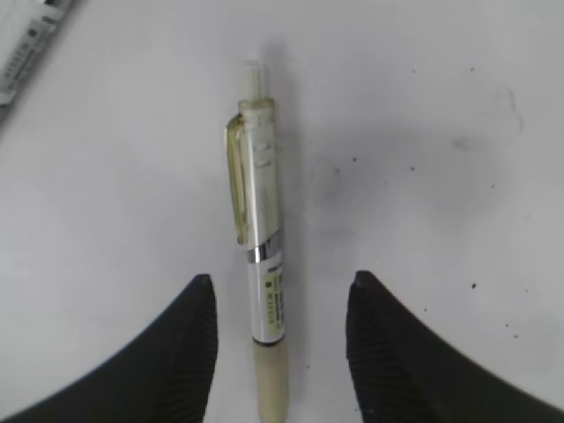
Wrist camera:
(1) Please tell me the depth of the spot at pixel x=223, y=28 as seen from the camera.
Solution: It's about 12.5 cm away.
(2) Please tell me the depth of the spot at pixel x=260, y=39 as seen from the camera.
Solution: It's about 12.6 cm away.
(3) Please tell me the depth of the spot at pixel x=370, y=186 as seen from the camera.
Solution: It's about 14.2 cm away.
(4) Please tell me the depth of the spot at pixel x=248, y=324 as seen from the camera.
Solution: It's about 16.0 cm away.
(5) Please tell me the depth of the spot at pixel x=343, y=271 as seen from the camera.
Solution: It's about 15.3 cm away.
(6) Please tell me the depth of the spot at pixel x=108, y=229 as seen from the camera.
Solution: It's about 14.8 cm away.
